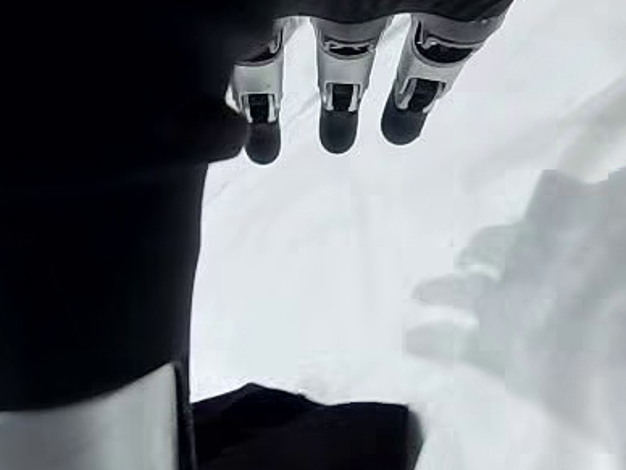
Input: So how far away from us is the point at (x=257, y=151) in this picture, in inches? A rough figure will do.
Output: 7 in
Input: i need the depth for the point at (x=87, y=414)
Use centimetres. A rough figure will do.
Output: 6 cm
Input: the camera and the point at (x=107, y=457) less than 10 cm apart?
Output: yes
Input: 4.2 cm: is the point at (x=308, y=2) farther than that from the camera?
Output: yes
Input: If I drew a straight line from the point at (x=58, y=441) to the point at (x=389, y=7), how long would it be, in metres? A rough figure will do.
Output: 0.09 m
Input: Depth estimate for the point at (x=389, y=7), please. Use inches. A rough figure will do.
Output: 4 in
